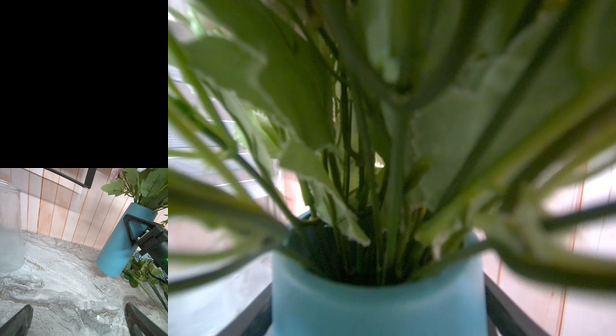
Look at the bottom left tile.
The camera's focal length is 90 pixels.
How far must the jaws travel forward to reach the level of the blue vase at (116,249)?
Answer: 0.202 m
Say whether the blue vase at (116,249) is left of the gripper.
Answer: no
